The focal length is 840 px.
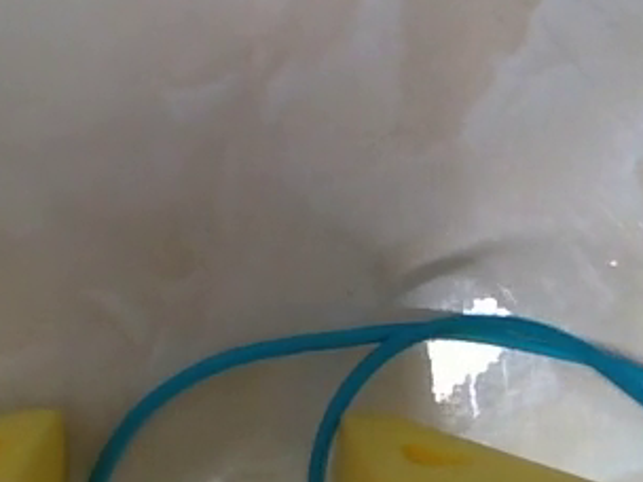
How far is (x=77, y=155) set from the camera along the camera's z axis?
0.278ft

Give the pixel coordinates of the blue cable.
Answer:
(483, 324)

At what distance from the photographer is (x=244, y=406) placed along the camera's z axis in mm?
96

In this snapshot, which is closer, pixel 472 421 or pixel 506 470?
pixel 506 470

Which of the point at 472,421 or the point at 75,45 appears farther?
the point at 472,421

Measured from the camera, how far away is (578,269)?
10.1 centimetres

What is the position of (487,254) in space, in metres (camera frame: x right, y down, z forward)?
(0.018, 0.001, 0.098)

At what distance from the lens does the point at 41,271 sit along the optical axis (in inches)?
3.43

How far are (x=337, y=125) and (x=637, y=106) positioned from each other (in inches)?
1.34

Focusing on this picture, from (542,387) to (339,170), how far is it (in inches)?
1.41

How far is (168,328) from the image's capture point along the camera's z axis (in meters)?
0.092

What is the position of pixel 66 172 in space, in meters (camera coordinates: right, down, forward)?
(-0.027, -0.007, 0.085)

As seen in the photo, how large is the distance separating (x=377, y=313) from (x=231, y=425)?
21mm

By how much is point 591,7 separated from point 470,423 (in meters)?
0.049

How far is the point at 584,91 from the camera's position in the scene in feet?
0.314

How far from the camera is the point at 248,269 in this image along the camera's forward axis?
0.302ft

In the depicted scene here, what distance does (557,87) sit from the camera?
9.5 cm
